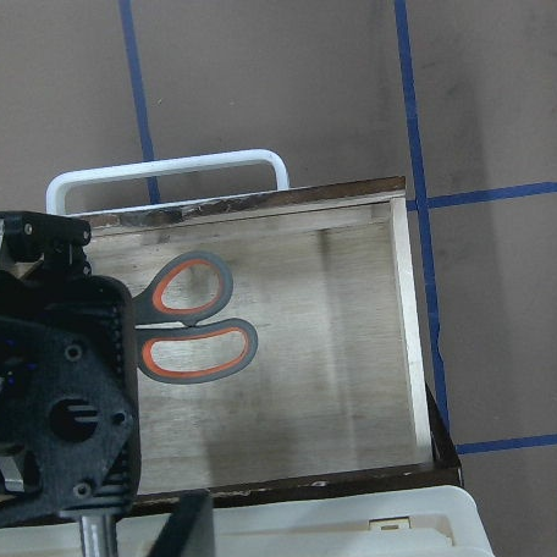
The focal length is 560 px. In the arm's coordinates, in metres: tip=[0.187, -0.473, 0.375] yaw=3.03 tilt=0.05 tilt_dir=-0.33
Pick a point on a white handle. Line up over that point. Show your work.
White handle: pixel (70, 180)
Where the gripper would land: (373, 343)
Gap right in the image ≈ -0.211 m
Gap up in the image ≈ 0.120 m
Image right, in the arm's axes = (cos(yaw), sin(yaw)) = (cos(3.03), sin(3.03)) = (-0.994, 0.111)
Image up, in the arm's axes = (-sin(yaw), cos(yaw)) = (-0.111, -0.994)
Move = gap right * image right + gap up * image up = -0.211 * (-0.994, 0.111) + 0.120 * (-0.111, -0.994) = (0.196, -0.143) m
Target = tip + move = (0.187, -0.473) + (0.196, -0.143) = (0.383, -0.616) m
Length of the move = sqrt(0.196^2 + (-0.143)^2) = 0.243 m
Lined up already (within 0.02 m)? 0.243 >= 0.02, so no
